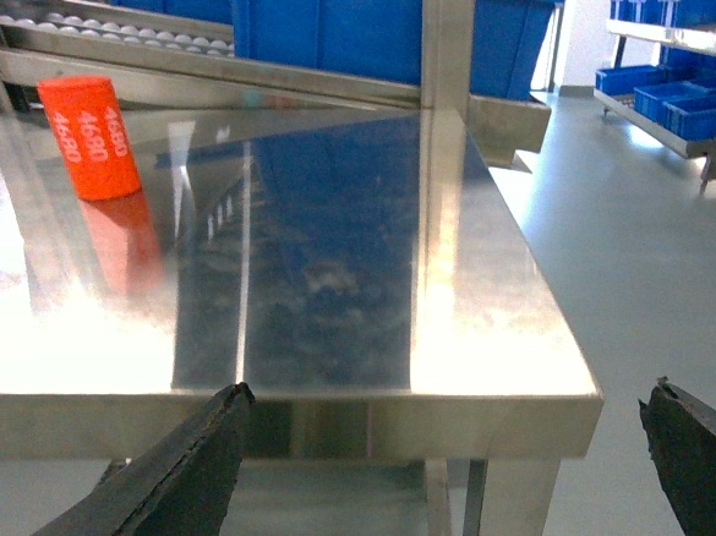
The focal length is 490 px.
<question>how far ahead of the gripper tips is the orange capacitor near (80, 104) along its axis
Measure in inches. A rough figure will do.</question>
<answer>Around 11 in forward.</answer>
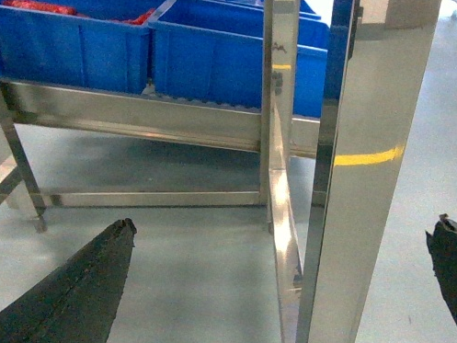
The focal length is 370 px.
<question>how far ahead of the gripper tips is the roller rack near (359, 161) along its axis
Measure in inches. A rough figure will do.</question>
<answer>Around 4 in forward.</answer>
